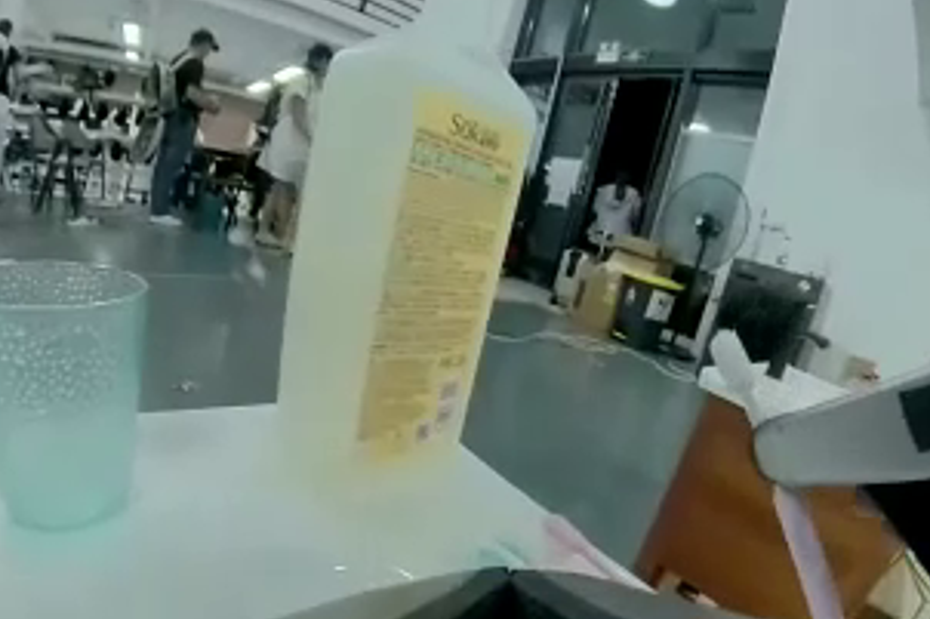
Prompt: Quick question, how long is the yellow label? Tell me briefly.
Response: Approximately 17.3cm.

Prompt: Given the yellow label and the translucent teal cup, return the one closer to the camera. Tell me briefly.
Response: It looks like the translucent teal cup is nearer.

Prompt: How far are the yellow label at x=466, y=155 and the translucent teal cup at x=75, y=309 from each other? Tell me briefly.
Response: Straight line: 16.7cm.

